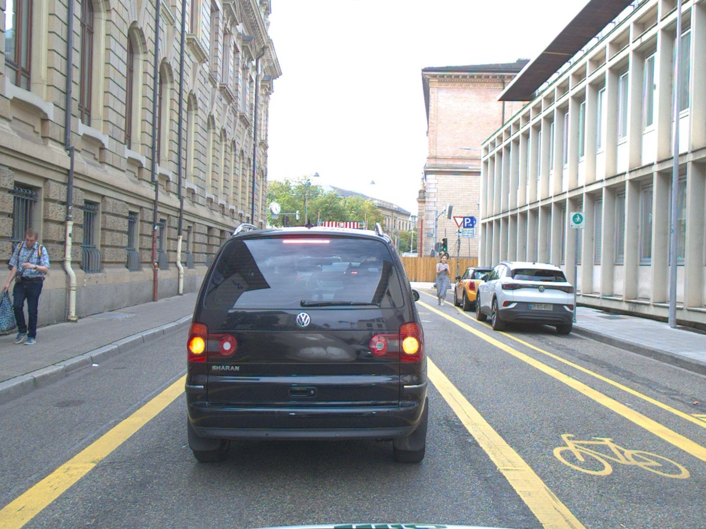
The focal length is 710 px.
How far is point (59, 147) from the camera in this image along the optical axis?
14.5 m

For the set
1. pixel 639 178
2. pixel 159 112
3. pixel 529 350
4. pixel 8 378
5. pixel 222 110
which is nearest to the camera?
pixel 8 378

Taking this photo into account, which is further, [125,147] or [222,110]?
[222,110]

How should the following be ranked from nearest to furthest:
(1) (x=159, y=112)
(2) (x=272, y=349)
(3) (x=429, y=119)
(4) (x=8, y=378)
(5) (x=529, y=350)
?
(2) (x=272, y=349)
(4) (x=8, y=378)
(5) (x=529, y=350)
(1) (x=159, y=112)
(3) (x=429, y=119)

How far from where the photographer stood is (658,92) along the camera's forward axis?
64.1 feet

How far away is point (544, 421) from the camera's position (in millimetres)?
7116

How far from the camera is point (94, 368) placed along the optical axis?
10.3 meters

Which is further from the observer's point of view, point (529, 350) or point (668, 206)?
point (668, 206)

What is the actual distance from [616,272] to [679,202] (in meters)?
4.37

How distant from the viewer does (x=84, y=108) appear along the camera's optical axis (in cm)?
1703

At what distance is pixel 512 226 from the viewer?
37.0 metres

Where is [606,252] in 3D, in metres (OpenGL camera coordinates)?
(8.30, 0.38, -23.38)

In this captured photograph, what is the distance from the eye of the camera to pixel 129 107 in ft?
68.7

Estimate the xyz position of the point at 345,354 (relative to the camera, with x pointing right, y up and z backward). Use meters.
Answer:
(-0.05, -0.56, -4.71)

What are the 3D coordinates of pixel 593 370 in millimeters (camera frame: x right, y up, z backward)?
(3646, -1529, -10825)

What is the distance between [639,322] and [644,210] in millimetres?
4068

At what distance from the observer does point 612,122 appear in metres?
23.4

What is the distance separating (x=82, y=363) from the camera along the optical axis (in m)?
10.2

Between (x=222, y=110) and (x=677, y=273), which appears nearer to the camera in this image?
(x=677, y=273)

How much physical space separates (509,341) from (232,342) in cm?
1064

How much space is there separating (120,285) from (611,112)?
53.2 ft

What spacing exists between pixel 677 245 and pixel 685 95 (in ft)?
14.1

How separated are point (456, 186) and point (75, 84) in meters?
51.4
